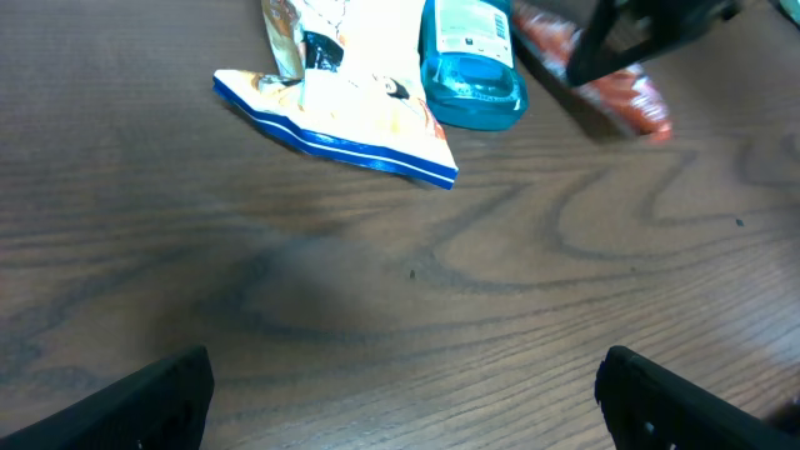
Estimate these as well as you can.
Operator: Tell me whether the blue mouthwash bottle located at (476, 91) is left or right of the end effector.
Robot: right
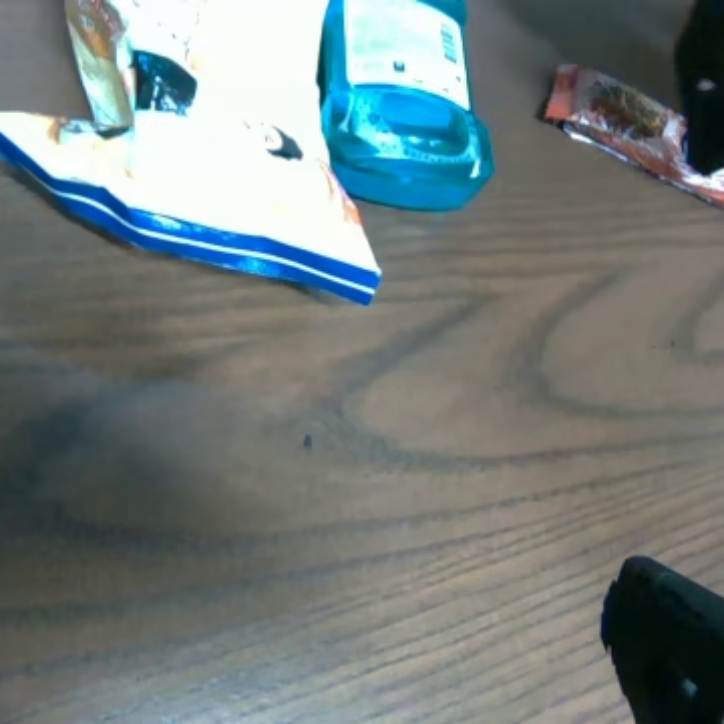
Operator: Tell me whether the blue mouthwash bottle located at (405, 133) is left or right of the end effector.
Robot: right
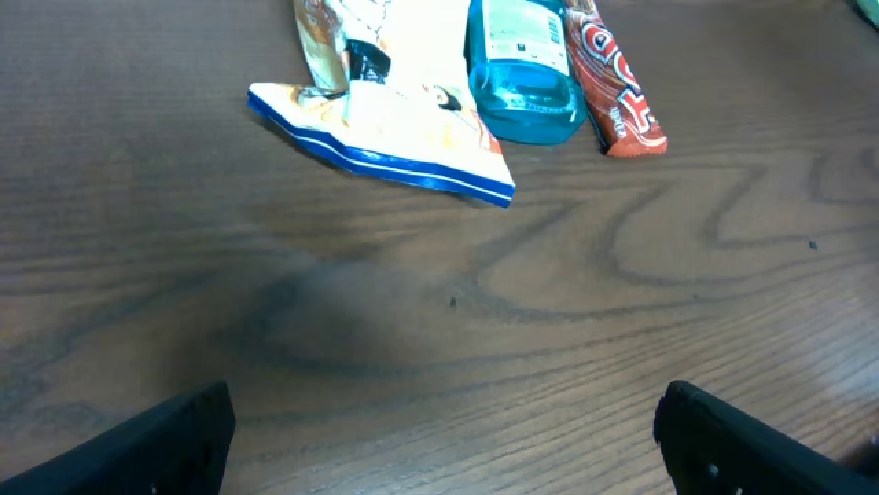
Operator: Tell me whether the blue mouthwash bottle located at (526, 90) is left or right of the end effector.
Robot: right
